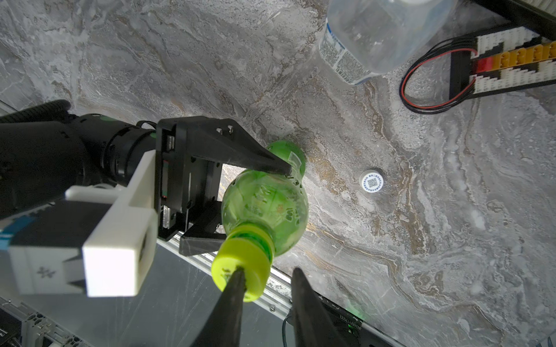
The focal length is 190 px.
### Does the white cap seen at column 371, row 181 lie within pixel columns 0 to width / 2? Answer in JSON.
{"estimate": "no"}

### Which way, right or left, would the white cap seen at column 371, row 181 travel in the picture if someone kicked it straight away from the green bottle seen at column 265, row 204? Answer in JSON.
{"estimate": "right"}

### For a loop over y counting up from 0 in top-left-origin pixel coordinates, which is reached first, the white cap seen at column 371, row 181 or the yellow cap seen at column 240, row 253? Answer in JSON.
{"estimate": "the white cap"}

